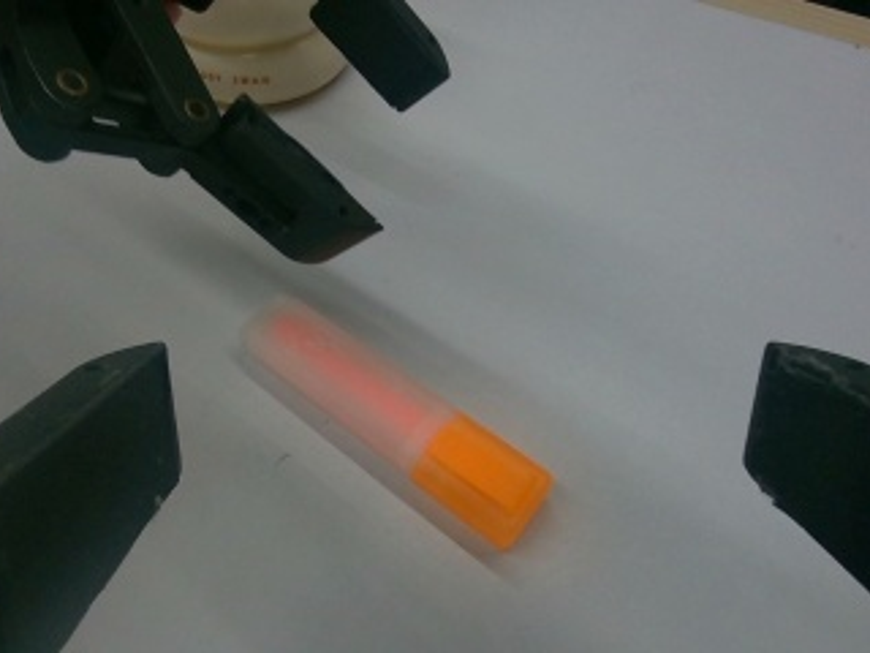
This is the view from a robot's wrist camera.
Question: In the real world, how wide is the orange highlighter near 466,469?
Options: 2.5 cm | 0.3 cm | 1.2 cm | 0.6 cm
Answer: 2.5 cm

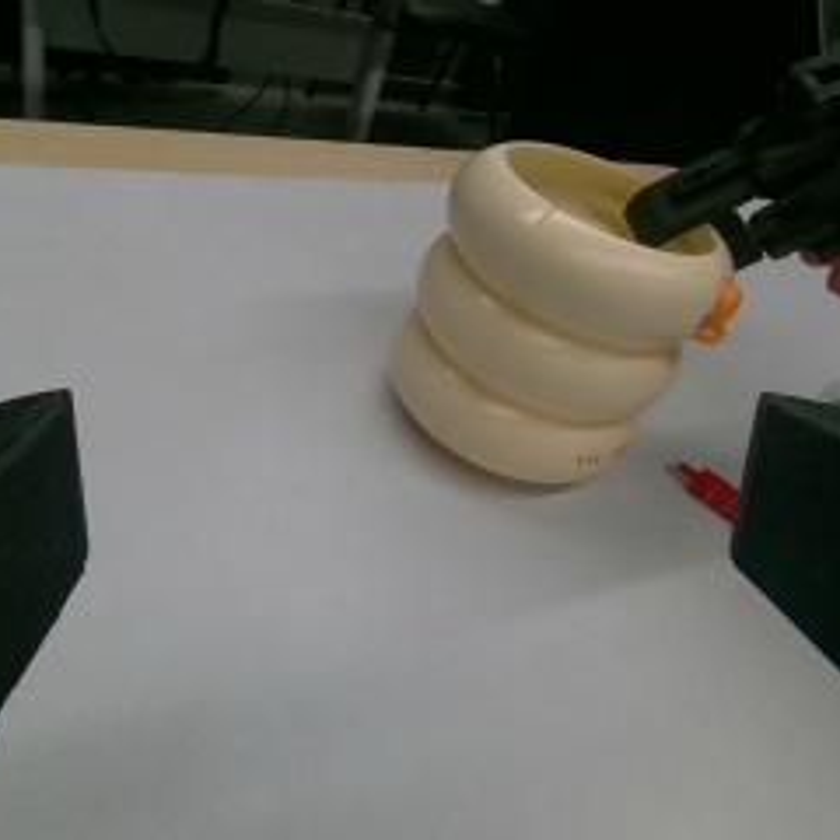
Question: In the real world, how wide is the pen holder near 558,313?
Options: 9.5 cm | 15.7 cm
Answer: 9.5 cm

